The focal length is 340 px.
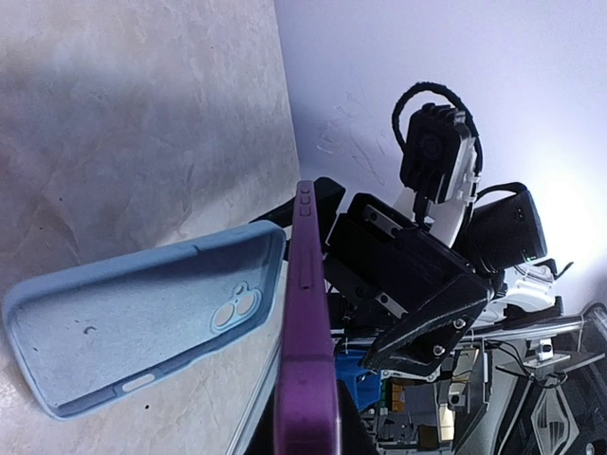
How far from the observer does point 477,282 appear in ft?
0.545

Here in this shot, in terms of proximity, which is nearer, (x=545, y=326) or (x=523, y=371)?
(x=523, y=371)

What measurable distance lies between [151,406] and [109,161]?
0.157 metres

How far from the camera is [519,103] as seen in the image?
1.748ft

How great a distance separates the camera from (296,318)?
0.072 m

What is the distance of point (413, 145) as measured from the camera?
0.181m

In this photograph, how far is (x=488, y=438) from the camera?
400.6 cm

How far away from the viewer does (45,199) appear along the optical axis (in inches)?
4.98

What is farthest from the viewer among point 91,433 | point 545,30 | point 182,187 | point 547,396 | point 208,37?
point 547,396

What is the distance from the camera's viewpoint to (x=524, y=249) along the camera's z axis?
0.221m

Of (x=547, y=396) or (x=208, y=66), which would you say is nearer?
(x=208, y=66)

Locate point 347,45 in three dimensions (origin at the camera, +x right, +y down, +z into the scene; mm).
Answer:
(81, -346, 566)

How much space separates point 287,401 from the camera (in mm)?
55

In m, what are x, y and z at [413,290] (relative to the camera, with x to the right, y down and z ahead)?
(0.069, 0.040, 0.202)

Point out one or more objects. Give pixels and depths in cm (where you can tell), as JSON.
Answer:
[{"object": "table", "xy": [124, 114], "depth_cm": 18.2}, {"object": "case", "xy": [143, 323]}, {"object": "phone", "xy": [309, 332], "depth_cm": 6.8}]

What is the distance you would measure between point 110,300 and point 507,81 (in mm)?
696

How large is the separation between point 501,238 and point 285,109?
415 mm

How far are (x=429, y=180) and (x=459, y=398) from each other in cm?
87.4
